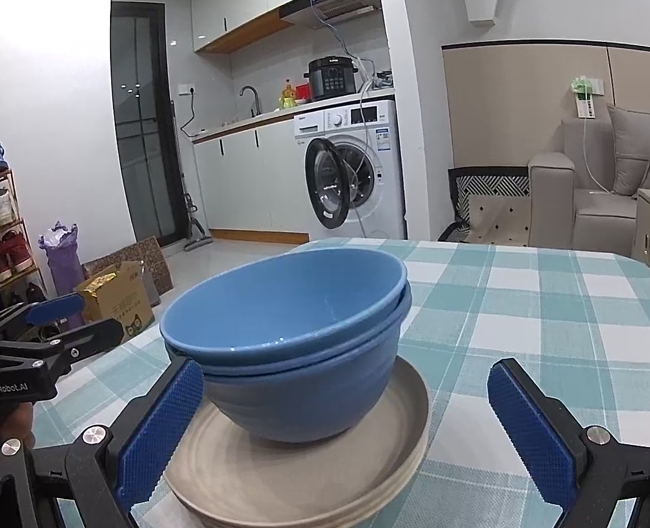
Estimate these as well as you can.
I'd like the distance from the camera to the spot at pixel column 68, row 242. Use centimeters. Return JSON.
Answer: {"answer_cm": 117.0}
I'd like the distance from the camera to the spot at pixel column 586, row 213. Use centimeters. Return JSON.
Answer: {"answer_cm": 103.8}
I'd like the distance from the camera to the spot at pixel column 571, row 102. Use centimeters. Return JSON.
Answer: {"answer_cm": 143.8}
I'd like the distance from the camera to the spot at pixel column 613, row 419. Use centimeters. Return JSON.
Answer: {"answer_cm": 18.3}
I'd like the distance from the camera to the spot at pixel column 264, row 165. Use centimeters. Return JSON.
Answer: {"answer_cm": 229.0}
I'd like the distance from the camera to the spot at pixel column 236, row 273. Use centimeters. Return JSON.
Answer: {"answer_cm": 29.2}
